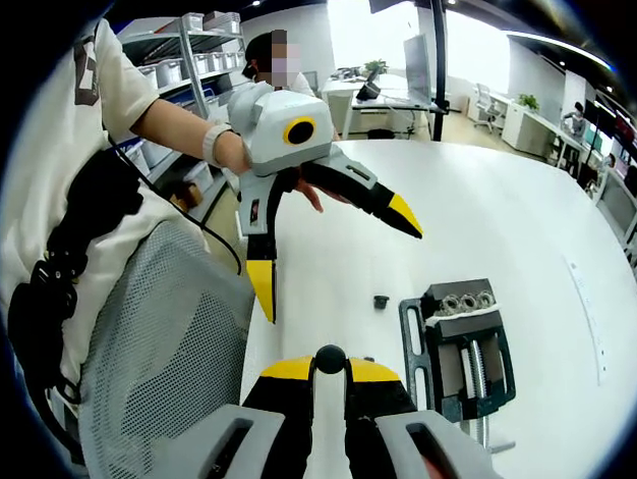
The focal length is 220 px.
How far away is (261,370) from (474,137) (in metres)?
3.739

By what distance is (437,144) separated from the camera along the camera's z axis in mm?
537

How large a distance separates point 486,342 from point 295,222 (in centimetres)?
33.1

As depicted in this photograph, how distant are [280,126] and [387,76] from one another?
3.600 m

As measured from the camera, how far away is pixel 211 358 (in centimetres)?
21.1

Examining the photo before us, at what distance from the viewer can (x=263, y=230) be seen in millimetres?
169

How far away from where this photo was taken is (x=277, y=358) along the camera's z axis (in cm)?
21.5

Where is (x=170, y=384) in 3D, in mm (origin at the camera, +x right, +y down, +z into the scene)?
(-169, 157, 157)

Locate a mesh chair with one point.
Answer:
(165,333)

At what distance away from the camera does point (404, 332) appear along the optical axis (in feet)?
0.687

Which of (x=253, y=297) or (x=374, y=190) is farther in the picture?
(x=253, y=297)

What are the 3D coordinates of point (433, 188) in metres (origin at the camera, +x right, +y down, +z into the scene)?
(0.232, -0.108, 0.385)

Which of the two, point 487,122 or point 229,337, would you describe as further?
point 487,122

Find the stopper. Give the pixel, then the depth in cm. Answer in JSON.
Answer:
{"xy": [329, 359], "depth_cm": 11.3}

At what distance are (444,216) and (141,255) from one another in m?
0.439

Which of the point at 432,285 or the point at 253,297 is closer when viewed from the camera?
the point at 432,285

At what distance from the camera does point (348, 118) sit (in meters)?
1.762

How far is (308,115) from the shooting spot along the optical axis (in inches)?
5.72

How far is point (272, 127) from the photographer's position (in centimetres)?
14.1
